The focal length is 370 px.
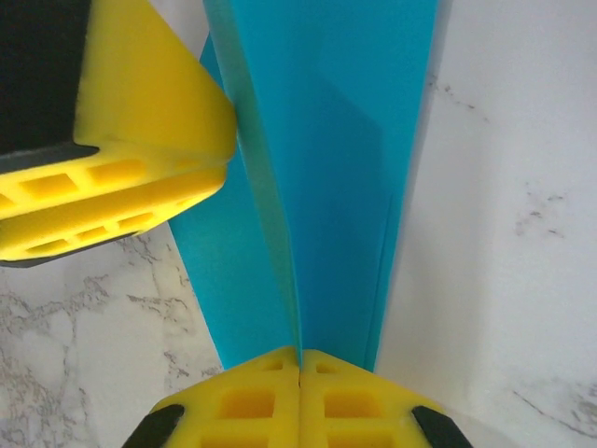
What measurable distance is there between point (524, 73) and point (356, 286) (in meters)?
0.07

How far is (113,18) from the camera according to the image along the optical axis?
0.202 feet

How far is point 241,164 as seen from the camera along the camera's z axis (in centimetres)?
13.1

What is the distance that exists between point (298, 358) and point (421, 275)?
0.04 meters

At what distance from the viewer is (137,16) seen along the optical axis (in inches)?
2.58

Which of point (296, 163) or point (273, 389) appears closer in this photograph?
point (273, 389)

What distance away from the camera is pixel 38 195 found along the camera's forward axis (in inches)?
2.66

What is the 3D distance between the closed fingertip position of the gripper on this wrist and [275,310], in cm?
2.2

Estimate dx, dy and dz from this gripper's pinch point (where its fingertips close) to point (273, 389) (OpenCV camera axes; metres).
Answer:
(-0.005, -0.005, -0.023)

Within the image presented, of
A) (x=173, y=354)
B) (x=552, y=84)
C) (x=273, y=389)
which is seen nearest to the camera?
(x=273, y=389)

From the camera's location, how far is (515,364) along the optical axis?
7.8cm

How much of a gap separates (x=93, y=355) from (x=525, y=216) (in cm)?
14.5

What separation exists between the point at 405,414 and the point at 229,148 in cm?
6.7

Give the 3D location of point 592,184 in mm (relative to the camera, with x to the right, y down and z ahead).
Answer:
(66, -10, 81)

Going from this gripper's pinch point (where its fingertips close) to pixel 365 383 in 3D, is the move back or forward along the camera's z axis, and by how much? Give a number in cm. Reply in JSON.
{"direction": "back", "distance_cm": 2.1}

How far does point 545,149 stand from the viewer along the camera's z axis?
0.287 feet

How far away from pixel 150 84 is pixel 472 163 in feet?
0.25

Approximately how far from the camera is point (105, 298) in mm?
138

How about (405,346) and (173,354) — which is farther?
(173,354)

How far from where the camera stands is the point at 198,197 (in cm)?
10.6

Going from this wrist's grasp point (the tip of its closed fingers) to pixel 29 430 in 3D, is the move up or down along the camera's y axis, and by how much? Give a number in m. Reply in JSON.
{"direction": "down", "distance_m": 0.040}

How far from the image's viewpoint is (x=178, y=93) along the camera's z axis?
0.07 m

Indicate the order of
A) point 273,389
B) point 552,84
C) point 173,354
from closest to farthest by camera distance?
point 273,389 < point 552,84 < point 173,354

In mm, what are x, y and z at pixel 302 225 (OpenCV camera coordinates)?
(1, 0, 107)

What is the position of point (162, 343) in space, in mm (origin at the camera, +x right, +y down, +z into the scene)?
(-45, 38, 121)

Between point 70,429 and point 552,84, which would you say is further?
point 70,429

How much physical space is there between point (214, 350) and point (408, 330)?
5.8 centimetres
